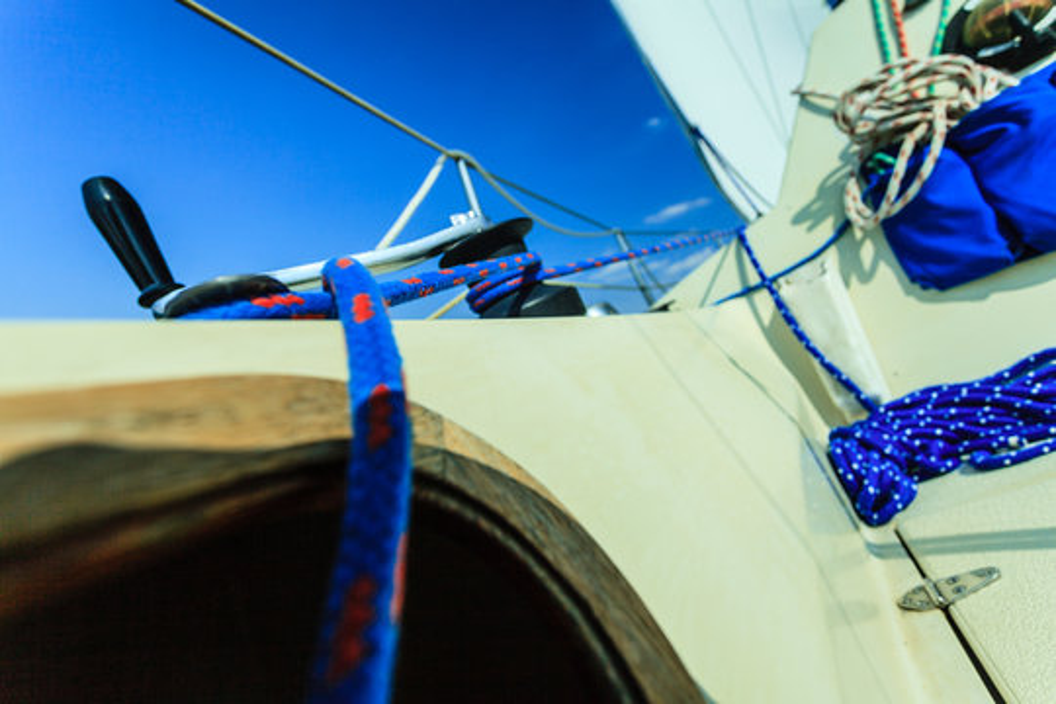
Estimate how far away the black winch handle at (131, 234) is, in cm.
41.5
